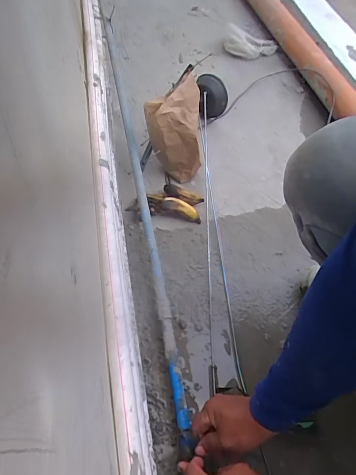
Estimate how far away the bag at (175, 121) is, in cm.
83.9
